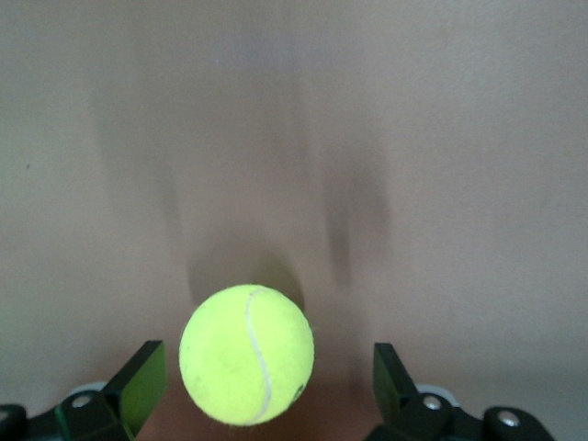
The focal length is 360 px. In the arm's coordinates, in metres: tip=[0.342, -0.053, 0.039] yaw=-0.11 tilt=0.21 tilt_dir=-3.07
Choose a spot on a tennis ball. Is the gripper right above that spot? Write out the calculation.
Tennis ball: pixel (245, 344)
Where the gripper would land: (272, 351)
Error right in the image ≈ -0.003 m
Error up in the image ≈ 0.017 m
Image right, in the arm's axes = (cos(yaw), sin(yaw)) = (cos(-0.11), sin(-0.11)) = (0.994, -0.110)
Image up, in the arm's axes = (-sin(yaw), cos(yaw)) = (0.110, 0.994)
Move = error right * image right + error up * image up = -0.003 * (0.994, -0.110) + 0.017 * (0.110, 0.994) = (-0.001, 0.017) m
Goal = tip + move = (0.342, -0.053) + (-0.001, 0.017) = (0.341, -0.036) m
Length of the move = sqrt((-0.001)^2 + 0.017^2) = 0.017 m
Lined up (within 0.02 m)? 0.017 < 0.02, so yes
